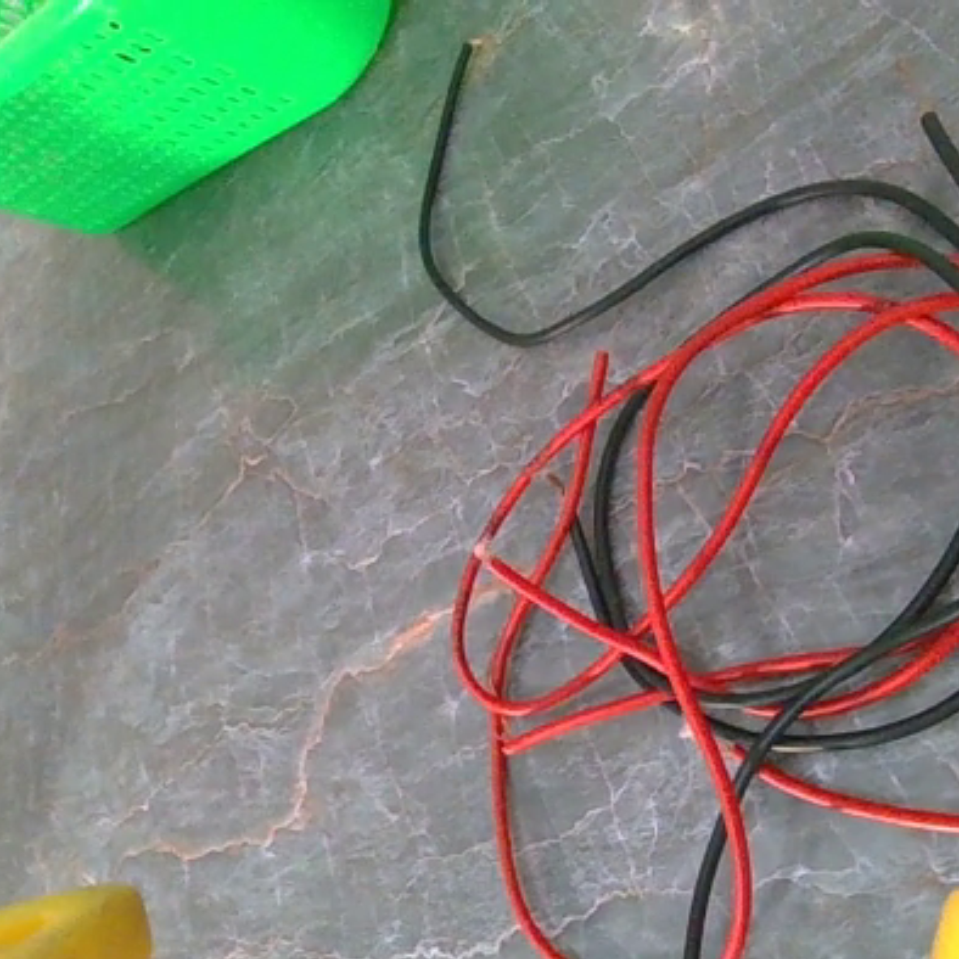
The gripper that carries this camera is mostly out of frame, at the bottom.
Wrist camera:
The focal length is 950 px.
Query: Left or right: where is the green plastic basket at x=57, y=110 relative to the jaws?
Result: left
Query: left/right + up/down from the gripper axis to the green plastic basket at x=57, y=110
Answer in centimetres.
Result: left 15.7, up 7.5
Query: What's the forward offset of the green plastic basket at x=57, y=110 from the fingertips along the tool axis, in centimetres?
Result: 27.2
